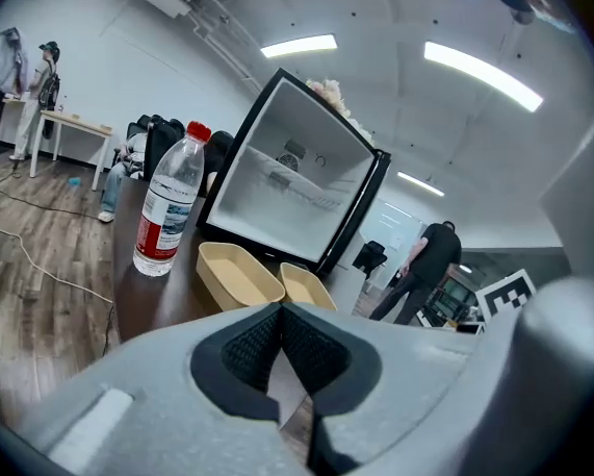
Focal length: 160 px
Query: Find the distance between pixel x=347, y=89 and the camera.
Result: 2.450 meters.
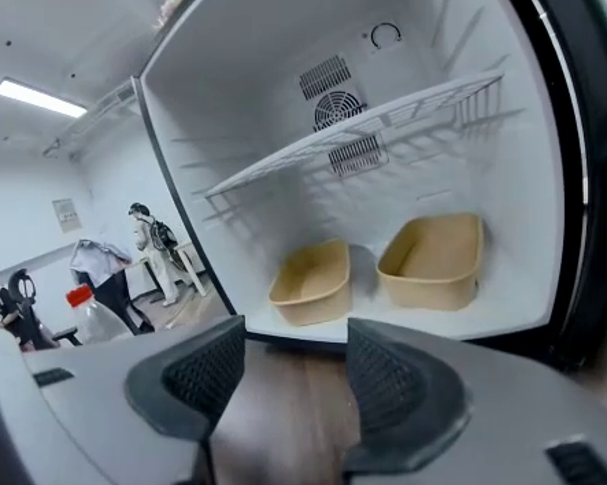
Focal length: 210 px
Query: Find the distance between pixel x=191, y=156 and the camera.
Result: 0.263 meters.
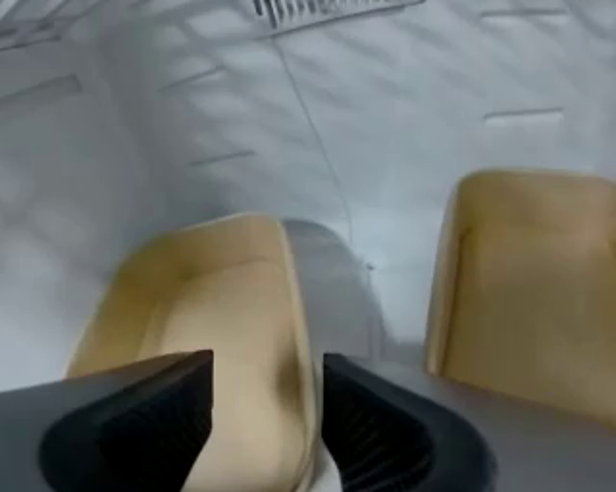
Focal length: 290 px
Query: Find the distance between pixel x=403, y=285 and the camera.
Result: 0.179 meters.
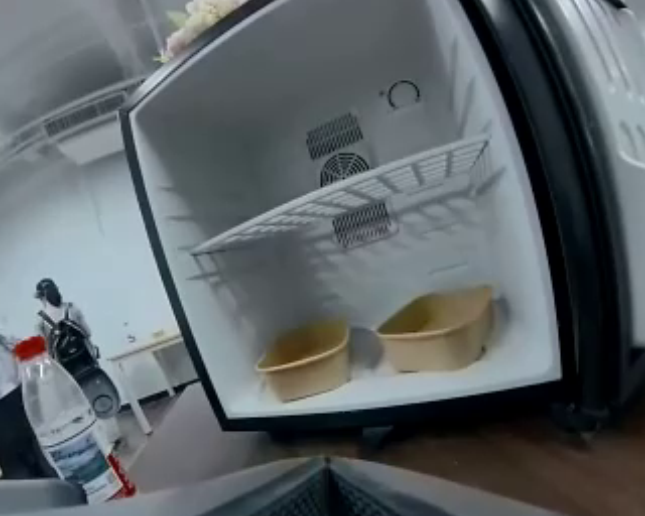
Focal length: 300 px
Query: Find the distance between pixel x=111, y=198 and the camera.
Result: 3.172 meters.
